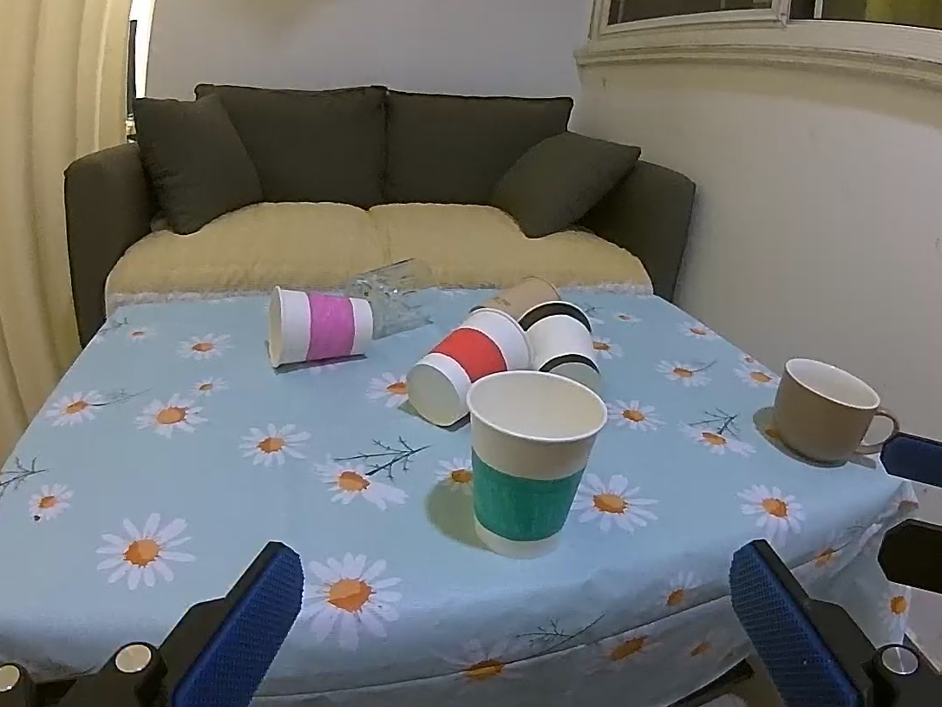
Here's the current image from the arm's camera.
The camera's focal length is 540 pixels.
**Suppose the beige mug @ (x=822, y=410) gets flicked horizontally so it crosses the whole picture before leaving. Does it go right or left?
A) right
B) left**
B)

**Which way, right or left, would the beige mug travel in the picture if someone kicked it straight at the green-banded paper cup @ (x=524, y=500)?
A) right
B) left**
B)

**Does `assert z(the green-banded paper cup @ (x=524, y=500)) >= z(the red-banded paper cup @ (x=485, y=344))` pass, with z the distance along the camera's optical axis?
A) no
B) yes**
A)

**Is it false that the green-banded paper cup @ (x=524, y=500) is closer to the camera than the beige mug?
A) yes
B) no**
B)

